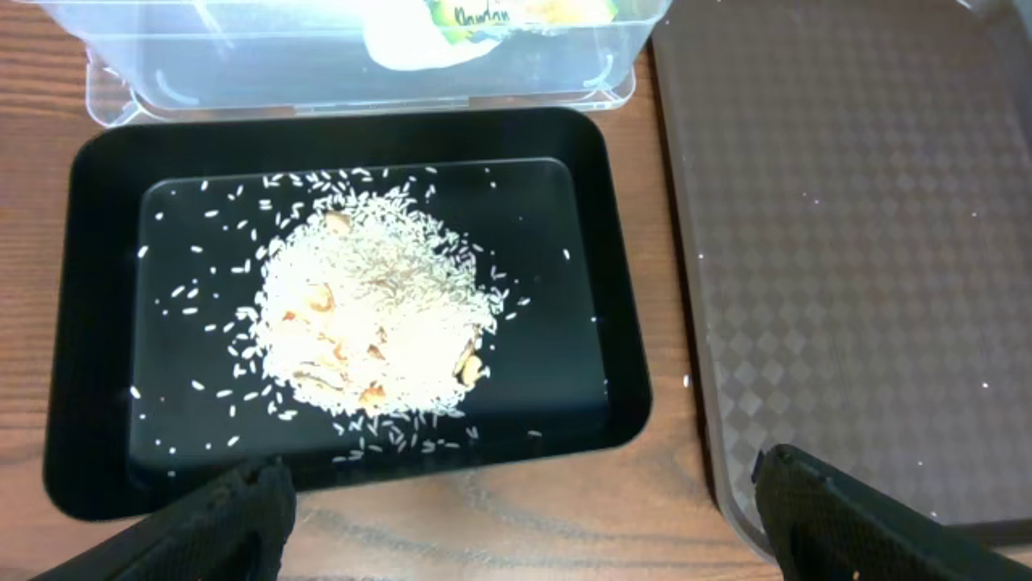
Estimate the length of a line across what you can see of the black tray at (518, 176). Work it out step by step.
Actual span ≈ 27.5 cm
Edges: (58, 331), (623, 252)
Apparent span = √((623 − 58)² + (331 − 252)²) = 570 px
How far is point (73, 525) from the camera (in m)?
0.25
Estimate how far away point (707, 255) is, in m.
0.33
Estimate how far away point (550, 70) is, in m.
0.31
